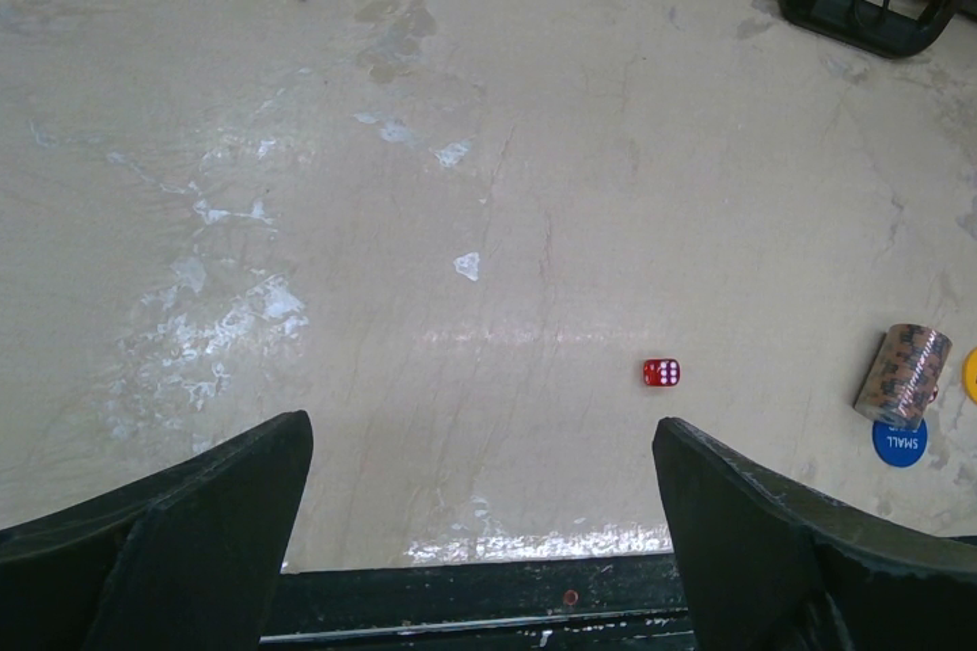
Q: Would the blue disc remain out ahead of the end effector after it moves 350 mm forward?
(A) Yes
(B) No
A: (B)
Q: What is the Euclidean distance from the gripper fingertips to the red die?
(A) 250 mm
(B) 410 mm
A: (A)
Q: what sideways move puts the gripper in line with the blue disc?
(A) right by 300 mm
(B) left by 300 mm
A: (A)
